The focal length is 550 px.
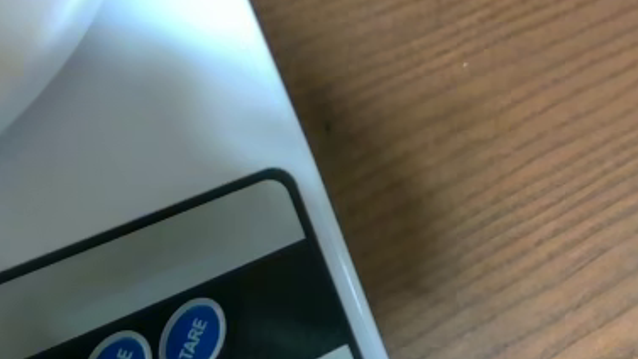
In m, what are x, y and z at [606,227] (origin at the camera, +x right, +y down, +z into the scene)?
(0.081, 0.014, 0.149)

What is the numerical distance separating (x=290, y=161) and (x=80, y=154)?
37 millimetres

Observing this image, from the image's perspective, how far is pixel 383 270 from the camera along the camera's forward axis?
0.13m

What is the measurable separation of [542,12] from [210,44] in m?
0.10

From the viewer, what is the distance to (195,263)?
101 millimetres

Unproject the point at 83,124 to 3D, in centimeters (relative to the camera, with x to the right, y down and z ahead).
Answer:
(-4.0, -0.9, 9.7)

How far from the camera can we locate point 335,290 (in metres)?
0.11

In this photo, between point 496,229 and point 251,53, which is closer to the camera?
point 251,53

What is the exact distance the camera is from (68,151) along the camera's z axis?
0.10m

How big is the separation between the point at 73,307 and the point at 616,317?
0.14m

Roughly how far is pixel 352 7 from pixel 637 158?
0.09 metres

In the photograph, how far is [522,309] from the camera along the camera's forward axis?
14.0 cm

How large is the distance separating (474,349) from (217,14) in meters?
0.10

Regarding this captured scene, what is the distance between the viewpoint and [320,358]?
0.355 ft

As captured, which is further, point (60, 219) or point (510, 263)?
point (510, 263)

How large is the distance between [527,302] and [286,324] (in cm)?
7.0

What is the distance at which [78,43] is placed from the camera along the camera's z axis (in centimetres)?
9.4

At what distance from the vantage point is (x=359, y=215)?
0.13 meters

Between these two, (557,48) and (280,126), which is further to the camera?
(557,48)

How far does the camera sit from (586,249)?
0.481 ft

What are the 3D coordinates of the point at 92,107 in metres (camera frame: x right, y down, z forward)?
(-0.038, -0.012, 0.097)
